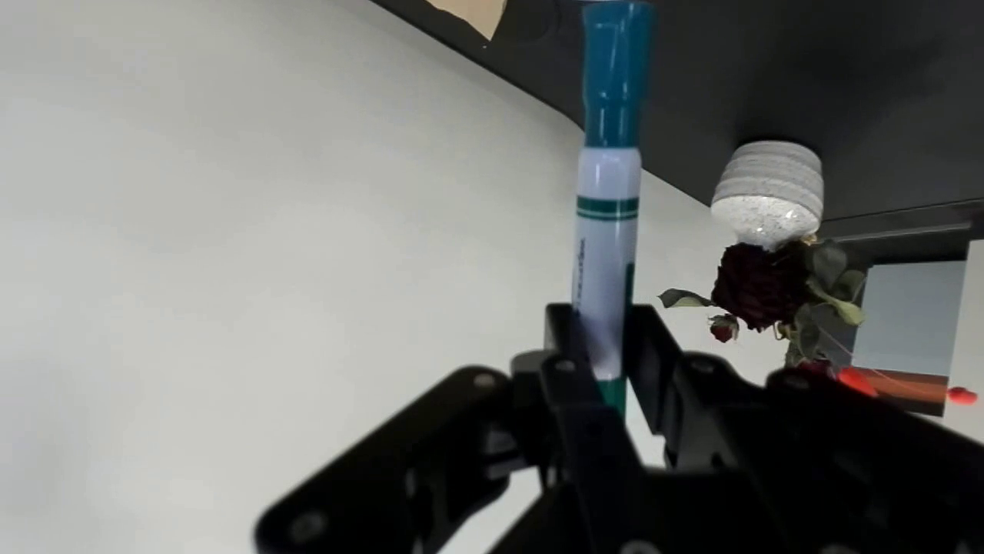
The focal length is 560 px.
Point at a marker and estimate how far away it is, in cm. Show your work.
Pixel: (606, 147)
Endpoints: (576, 204), (637, 208)
Size in the image = √((637 − 576)² + (208 − 204)²) = 61 px
Actual size ≈ 1.6 cm
Distance = focal length × actual size ÷ size in the image = 560 × 1.6 ÷ 61 = 14.7 cm
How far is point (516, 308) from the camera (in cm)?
60.6
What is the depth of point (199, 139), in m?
0.467
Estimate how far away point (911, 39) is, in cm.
29.5
